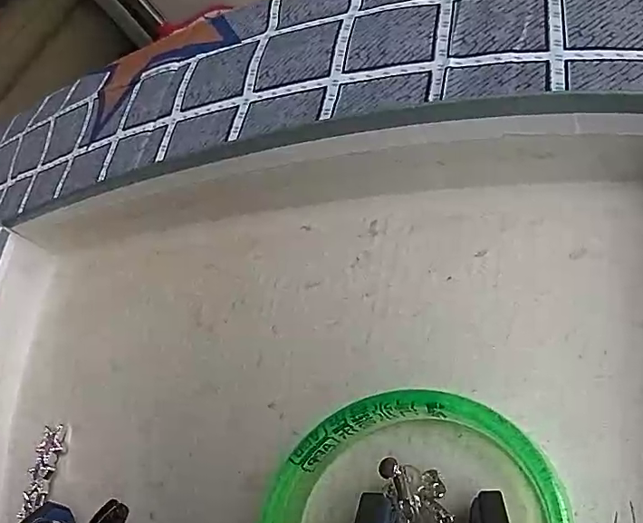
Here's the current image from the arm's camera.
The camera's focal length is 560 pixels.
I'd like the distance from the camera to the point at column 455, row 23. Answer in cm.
Around 19.9 centimeters.
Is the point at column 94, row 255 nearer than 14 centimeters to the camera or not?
Nope
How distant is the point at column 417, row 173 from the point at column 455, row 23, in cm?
They're about 8.1 centimeters apart.
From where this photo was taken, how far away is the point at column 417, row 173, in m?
Depth: 0.161 meters.
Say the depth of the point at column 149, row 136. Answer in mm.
Roughly 261 millimeters.
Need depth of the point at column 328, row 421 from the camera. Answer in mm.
Close to 133 millimeters.
